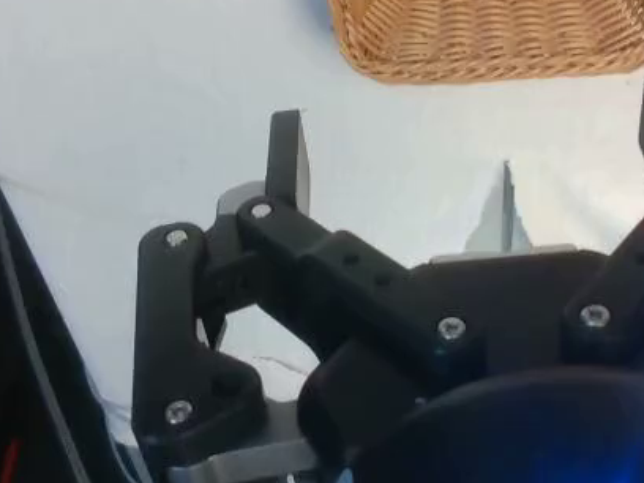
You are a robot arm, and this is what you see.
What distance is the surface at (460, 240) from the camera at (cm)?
Close to 75.2cm.
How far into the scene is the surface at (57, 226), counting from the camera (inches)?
About 29.9in.
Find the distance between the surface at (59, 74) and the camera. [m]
Depth: 0.655m.
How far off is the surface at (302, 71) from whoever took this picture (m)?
Its depth is about 0.645m.
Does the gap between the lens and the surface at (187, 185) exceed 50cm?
yes
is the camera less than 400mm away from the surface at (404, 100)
no
